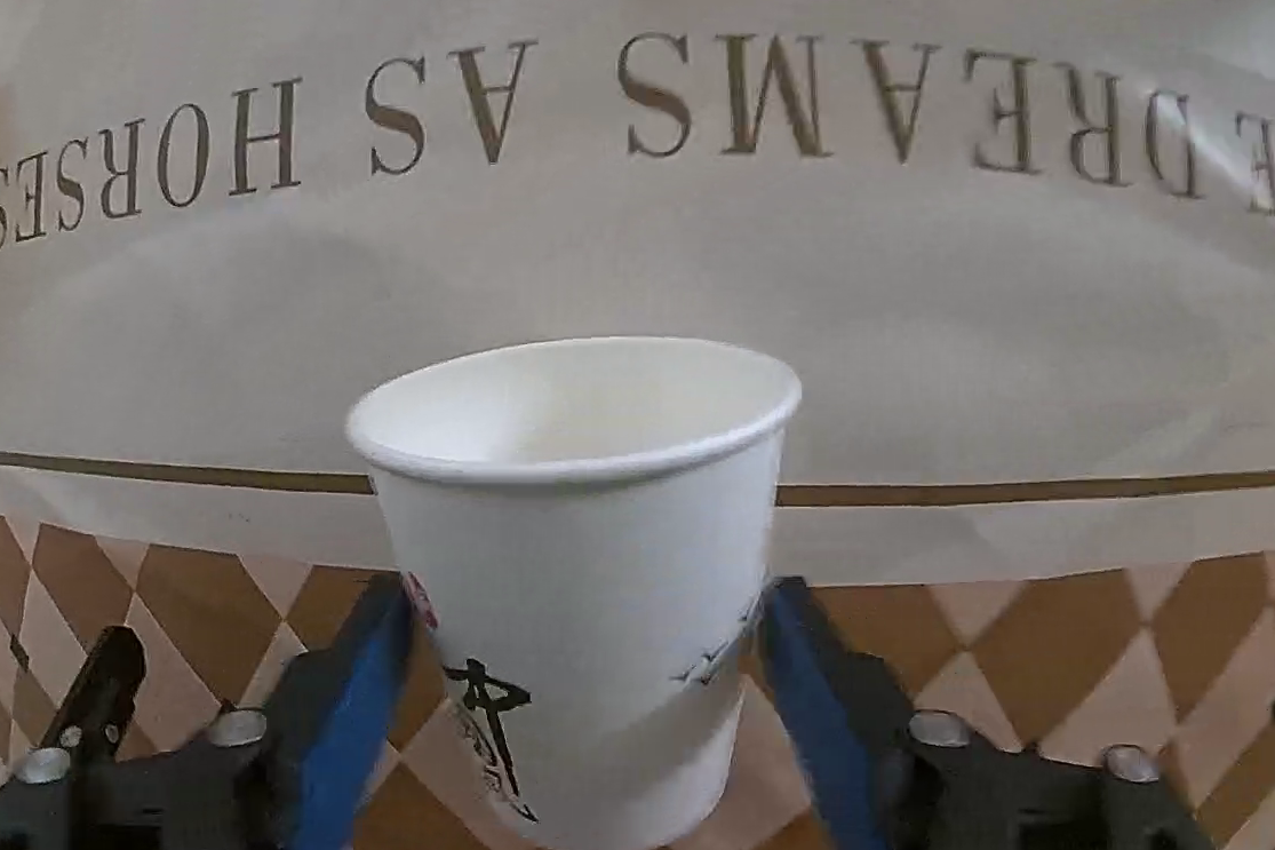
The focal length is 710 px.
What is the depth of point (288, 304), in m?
0.162
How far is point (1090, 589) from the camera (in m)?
0.145
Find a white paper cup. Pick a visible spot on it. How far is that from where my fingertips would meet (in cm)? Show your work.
Where the fingertips would meet: pixel (590, 603), depth ≈ 12.9 cm
White paper cup: pixel (575, 500), depth ≈ 8.3 cm
Ahead = object depth − fingertip depth = 8.3 − 12.9 = -4.6 cm
Right of the fingertips ≈ -0.2 cm
Down from the fingertips ≈ -2.6 cm
Distance = √(ahead² + right² + down²) = √((-4.6)² + (-0.2)² + (-2.6)²) = 5.3 cm
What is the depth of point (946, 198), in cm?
13.6
